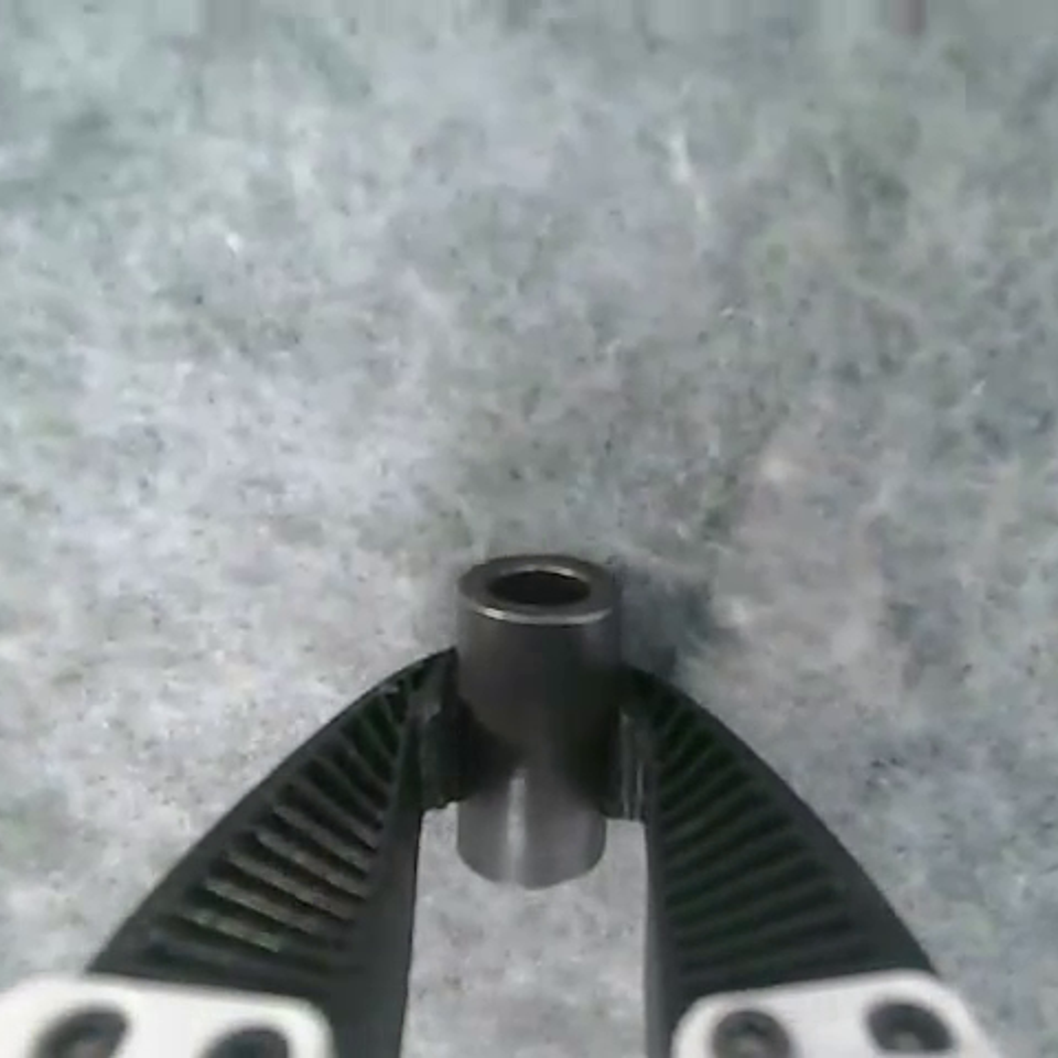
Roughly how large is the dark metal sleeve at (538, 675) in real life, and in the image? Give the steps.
Real size ≈ 3.8 cm
Edges: (538, 556), (538, 887)
Size in pixels = 887 - 556 = 331 px
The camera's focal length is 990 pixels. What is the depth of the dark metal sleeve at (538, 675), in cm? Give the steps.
Distance from the camera = focal length × real size / size in pixels = 990 × 3.8 / 331 = 11.4 cm
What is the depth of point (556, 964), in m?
0.140
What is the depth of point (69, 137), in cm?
10.7
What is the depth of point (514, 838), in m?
0.114
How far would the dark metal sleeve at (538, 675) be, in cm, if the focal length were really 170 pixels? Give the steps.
Distance from the camera = focal length × real size / size in pixels = 170 × 3.8 / 331 = 2.0 cm
